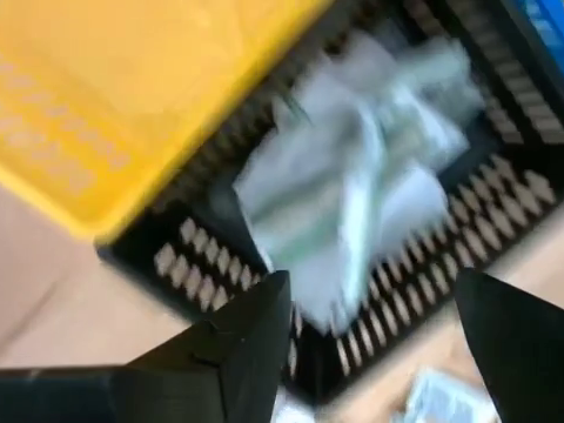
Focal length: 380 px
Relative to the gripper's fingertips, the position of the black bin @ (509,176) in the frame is higher.
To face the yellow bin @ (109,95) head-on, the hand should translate 102 mm to the left and 49 mm up.
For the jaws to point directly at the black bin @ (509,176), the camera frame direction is up.
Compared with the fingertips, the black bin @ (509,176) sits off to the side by 65 mm to the right.
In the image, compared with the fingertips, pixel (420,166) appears higher.
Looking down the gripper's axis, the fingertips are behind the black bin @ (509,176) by 63 mm.
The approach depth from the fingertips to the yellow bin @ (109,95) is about 64 mm.
